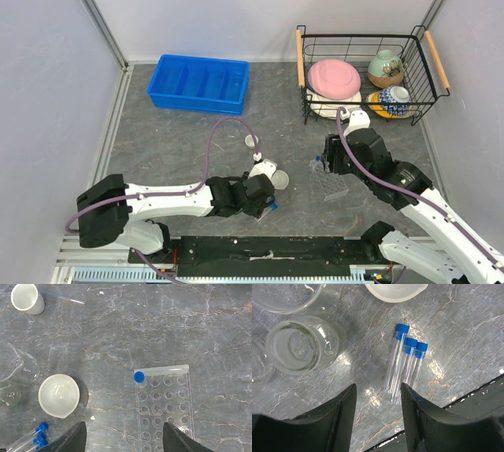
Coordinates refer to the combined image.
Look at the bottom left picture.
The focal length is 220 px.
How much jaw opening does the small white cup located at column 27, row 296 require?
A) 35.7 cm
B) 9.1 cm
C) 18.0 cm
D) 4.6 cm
D) 4.6 cm
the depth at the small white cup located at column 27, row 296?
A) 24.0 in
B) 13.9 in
B) 13.9 in
